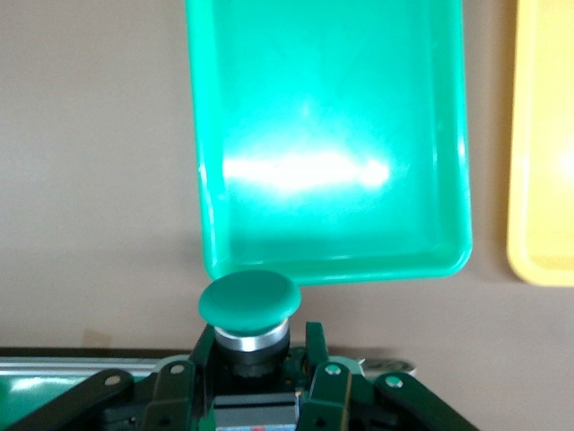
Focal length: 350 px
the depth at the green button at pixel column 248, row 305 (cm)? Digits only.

12.8

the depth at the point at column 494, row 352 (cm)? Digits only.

35.2

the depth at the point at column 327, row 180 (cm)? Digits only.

34.6

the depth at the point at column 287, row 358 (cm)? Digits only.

14.1

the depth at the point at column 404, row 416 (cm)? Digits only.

9.6

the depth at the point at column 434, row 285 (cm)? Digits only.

35.0

